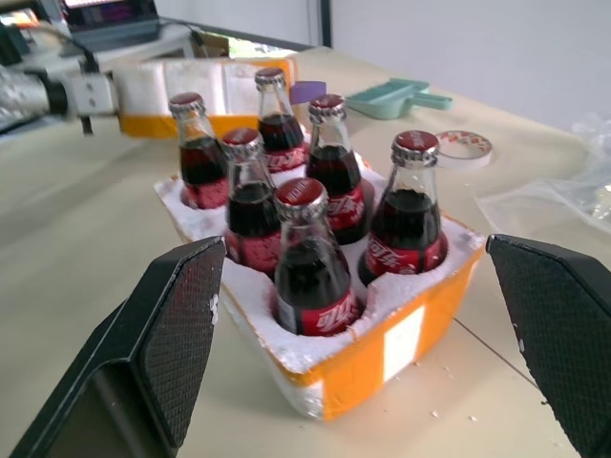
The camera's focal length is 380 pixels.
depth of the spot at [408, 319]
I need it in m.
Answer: around 0.24 metres
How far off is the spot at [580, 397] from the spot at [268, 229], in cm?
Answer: around 22 centimetres
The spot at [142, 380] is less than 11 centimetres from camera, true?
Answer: yes
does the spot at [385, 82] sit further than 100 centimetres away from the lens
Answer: no
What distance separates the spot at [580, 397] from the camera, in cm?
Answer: around 7 centimetres
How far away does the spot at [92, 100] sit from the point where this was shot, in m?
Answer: around 0.49 metres
